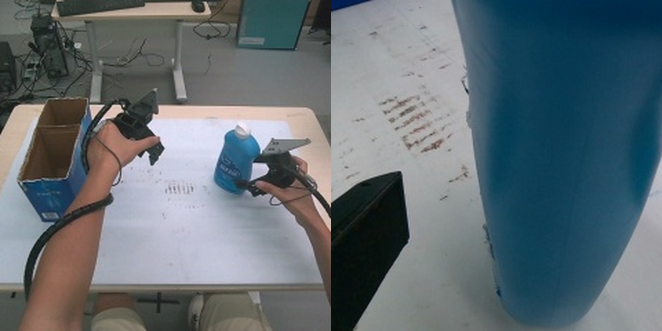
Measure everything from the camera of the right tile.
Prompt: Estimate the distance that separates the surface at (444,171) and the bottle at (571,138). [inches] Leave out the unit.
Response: 6.2

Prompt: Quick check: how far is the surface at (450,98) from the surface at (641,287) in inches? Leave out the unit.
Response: 7.4

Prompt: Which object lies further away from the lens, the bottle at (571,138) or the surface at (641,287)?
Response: surface at (641,287)

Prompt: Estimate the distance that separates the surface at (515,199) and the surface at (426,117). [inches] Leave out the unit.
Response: 7.1

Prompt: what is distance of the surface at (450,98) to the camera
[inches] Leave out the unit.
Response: 9.6

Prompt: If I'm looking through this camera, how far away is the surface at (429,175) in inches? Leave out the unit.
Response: 7.7

